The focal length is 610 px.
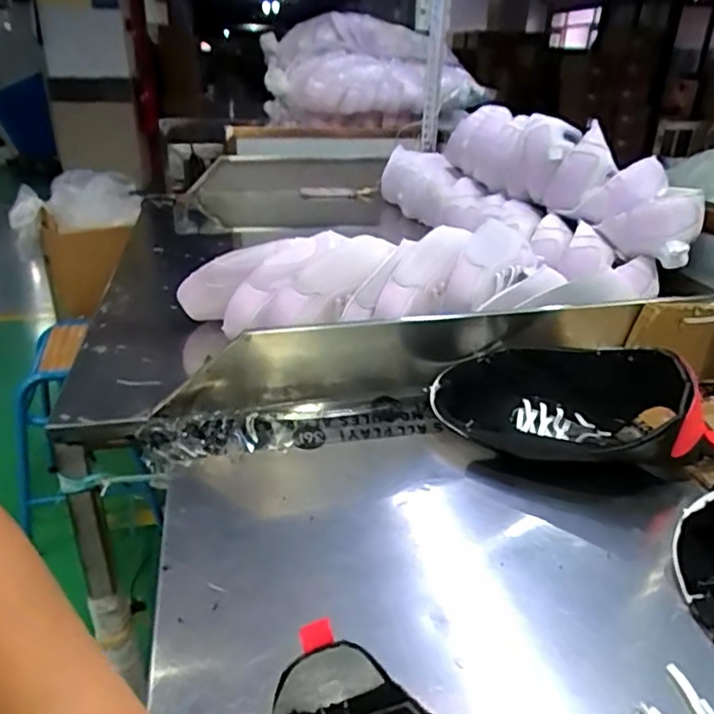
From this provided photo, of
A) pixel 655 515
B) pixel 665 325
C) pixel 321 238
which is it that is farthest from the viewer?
pixel 321 238

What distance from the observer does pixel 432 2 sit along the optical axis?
1750 mm

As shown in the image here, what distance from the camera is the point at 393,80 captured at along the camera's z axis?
1.83 m

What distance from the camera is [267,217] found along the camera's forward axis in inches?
72.97

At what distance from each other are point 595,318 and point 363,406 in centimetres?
28.6

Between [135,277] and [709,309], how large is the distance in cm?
97.0

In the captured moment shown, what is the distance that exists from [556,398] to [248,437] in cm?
33.4

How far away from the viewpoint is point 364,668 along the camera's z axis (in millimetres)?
299

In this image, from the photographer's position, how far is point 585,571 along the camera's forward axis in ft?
1.55

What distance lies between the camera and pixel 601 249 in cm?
85.5

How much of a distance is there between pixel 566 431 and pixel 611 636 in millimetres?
265

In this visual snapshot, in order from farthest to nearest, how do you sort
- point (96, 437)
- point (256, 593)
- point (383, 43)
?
point (383, 43), point (96, 437), point (256, 593)

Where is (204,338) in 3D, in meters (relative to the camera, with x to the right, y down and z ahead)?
(-0.223, -0.028, 0.889)

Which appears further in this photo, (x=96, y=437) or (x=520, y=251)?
(x=520, y=251)

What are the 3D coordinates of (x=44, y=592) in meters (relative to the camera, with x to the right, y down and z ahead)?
(-0.158, 0.119, 0.307)

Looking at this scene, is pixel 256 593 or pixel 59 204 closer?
pixel 256 593

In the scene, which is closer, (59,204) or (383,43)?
(383,43)

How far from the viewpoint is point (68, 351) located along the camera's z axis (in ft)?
5.61

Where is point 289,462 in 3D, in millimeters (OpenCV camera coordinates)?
(-66, 104, 598)

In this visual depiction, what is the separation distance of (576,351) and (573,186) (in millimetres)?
380

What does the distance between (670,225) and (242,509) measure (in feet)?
2.10

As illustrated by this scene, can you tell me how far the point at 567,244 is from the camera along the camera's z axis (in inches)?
34.40

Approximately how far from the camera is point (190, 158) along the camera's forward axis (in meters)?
1.78
